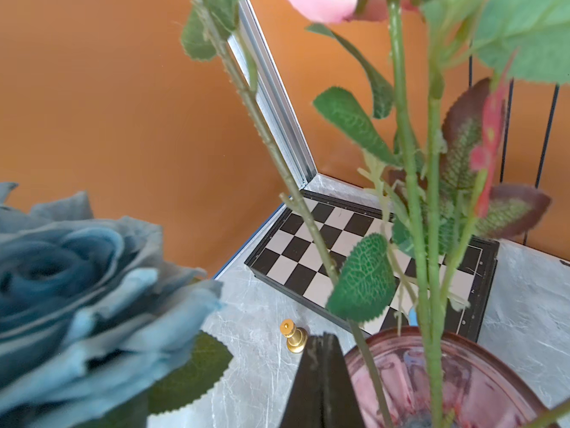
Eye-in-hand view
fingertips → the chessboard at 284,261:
337mm
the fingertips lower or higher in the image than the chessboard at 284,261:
lower
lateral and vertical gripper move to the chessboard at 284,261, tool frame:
59mm left / 193mm down
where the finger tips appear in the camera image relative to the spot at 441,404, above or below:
above
